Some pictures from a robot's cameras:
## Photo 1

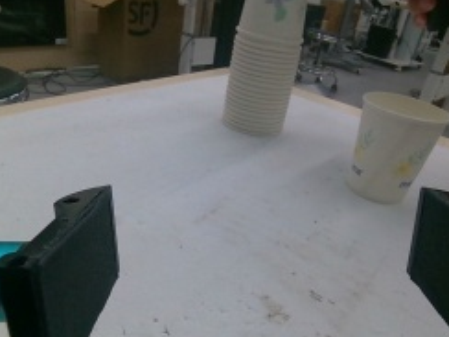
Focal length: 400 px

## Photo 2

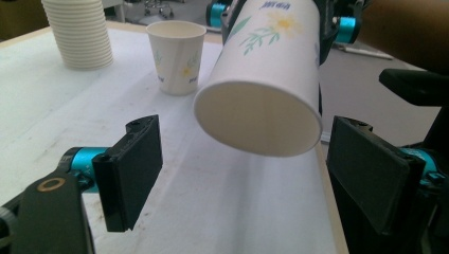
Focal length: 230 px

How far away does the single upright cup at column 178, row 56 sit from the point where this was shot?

27.4 cm

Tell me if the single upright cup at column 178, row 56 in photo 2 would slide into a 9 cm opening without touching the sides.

yes

